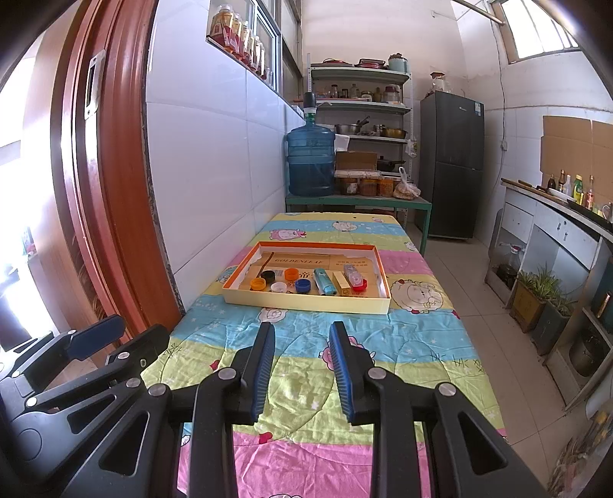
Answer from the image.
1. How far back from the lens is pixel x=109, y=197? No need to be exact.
22 centimeters from the camera.
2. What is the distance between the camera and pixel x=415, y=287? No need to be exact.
It's 46 centimeters away.
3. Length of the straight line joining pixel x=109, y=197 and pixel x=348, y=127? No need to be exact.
Around 223 centimeters, point to point.
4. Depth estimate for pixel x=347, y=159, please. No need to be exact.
I'd say 127 centimeters.
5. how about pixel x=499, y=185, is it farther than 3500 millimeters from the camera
no
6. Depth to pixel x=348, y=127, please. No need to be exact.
It's about 194 centimeters away.
